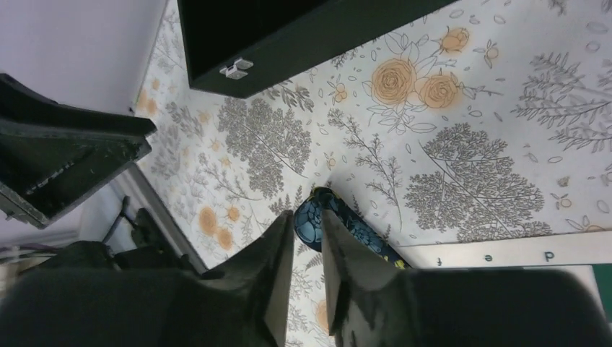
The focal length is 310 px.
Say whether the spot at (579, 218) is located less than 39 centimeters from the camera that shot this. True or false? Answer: True.
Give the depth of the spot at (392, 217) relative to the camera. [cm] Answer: 27.7
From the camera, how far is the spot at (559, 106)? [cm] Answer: 20.5
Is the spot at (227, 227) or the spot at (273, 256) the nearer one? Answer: spot at (273, 256)
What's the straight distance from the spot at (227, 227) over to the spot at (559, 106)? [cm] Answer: 35.8
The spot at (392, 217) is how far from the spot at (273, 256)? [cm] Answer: 20.7
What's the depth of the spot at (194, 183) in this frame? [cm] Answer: 44.5
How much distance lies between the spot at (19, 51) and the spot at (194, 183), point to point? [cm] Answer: 32.7
